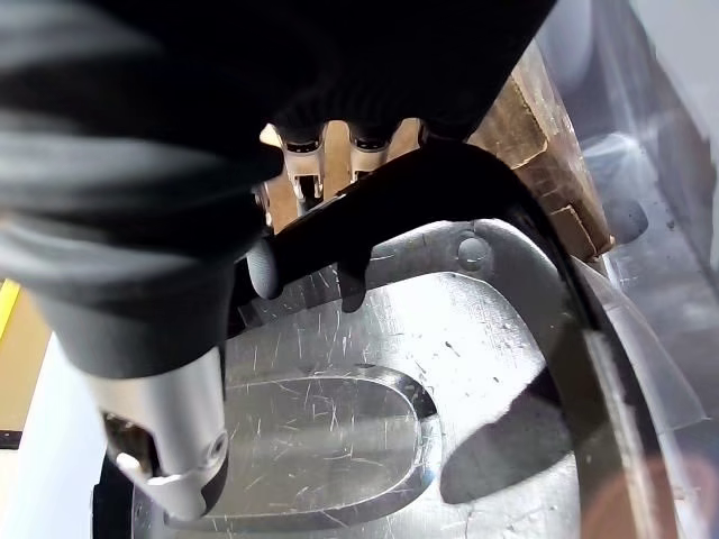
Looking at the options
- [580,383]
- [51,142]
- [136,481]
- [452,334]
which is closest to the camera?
[51,142]

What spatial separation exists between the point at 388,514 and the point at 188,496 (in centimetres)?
9.4

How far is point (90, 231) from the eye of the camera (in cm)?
5.0

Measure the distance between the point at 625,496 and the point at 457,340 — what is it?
2.59 inches

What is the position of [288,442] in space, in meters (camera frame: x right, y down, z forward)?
(-0.026, 0.075, 0.169)

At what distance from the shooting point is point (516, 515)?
0.122 metres

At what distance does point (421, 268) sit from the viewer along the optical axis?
14.4cm

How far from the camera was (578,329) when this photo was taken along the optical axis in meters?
0.112

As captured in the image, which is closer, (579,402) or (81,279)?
(81,279)

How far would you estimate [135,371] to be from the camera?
0.201ft

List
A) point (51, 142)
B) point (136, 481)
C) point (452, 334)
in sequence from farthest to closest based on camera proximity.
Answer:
1. point (452, 334)
2. point (136, 481)
3. point (51, 142)

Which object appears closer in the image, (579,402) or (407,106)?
(407,106)

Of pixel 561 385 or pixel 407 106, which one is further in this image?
pixel 561 385

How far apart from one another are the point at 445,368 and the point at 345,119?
0.336 ft

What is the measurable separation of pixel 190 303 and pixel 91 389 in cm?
2.7

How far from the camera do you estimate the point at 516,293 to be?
13.2cm

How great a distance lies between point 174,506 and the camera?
0.270 feet

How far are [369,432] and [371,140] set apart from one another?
12.0 centimetres

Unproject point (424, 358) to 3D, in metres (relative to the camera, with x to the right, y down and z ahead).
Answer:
(0.034, 0.030, 0.147)

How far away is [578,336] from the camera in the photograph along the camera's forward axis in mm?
112

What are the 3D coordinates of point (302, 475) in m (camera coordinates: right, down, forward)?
(-0.018, 0.087, 0.163)

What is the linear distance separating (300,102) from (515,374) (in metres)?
0.116

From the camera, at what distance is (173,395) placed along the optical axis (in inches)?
2.63
